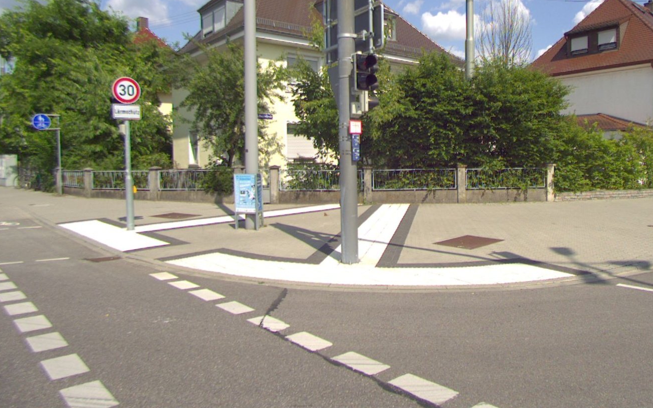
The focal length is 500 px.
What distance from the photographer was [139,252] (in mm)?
9297

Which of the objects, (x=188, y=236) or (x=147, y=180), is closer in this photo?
(x=188, y=236)

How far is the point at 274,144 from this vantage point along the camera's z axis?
66.4 ft

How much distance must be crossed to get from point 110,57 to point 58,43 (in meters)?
2.69

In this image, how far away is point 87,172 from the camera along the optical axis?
19623 mm

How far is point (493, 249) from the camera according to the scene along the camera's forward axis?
8.45m

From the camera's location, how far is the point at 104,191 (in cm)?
1945

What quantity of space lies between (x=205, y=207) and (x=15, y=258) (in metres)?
7.39

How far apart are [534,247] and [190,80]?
42.3 ft

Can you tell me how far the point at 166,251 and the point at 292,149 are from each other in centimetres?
1233

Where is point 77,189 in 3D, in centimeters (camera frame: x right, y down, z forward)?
(-967, -60, 2057)

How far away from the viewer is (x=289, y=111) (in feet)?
67.3

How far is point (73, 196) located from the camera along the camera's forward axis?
66.1 feet

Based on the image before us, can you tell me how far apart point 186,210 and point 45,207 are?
4.89 meters

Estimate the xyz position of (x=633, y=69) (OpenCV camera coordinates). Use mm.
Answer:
(16223, -6811, 24204)

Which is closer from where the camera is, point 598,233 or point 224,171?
point 598,233

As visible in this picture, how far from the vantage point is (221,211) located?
49.9 ft

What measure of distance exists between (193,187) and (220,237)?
907 cm

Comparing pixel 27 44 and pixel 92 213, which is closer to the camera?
pixel 92 213

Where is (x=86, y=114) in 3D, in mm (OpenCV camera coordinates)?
(-9476, -3462, 20649)

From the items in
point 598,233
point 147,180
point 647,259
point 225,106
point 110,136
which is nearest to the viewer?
point 647,259

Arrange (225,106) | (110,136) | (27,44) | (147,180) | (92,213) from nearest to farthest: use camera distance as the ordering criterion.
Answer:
(92,213) < (225,106) < (147,180) < (110,136) < (27,44)

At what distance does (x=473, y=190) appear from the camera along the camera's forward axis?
52.8ft
